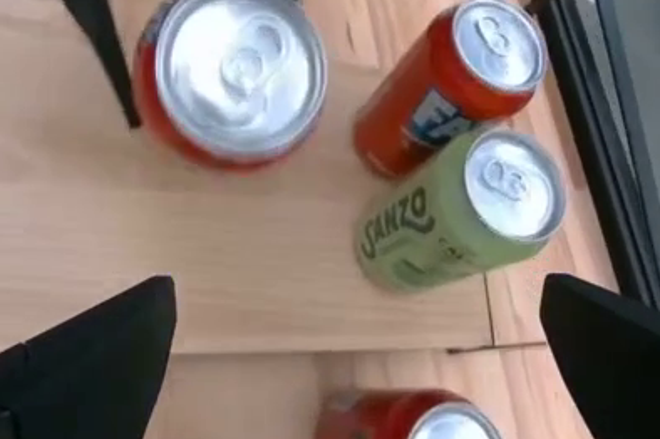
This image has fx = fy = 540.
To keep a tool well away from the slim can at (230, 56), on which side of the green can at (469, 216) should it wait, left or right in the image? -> right
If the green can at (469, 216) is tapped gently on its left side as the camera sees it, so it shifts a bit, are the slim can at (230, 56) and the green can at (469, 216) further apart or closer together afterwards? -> further apart
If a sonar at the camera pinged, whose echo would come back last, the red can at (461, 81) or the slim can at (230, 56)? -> the red can
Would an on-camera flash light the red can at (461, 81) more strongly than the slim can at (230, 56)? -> no
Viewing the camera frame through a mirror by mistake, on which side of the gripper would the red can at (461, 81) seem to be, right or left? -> left
